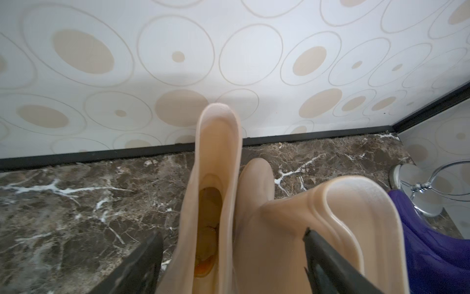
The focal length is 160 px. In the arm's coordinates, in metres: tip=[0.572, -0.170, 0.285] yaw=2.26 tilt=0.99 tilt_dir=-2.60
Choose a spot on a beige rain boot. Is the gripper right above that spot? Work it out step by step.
Beige rain boot: at (364, 199)
Going straight down, the gripper lands at: (203, 242)
Error right in the image ≈ 0.107 m
Error up in the image ≈ 0.026 m
Image right, in the arm's axes = (cos(yaw), sin(yaw)) = (cos(2.26), sin(2.26)) = (-0.636, 0.772)
Image up, in the arm's axes = (-sin(yaw), cos(yaw)) = (-0.772, -0.636)
Move = error right · image right + error up · image up = 0.107 · (-0.636, 0.772) + 0.026 · (-0.772, -0.636) = (-0.088, 0.066) m
New position = tip + move = (0.572, -0.170) + (-0.088, 0.066) = (0.484, -0.104) m
Distance to move = √((-0.088)² + 0.066²) = 0.110 m
Lined up (within 0.02 m)? 0.110 ≥ 0.02, so no
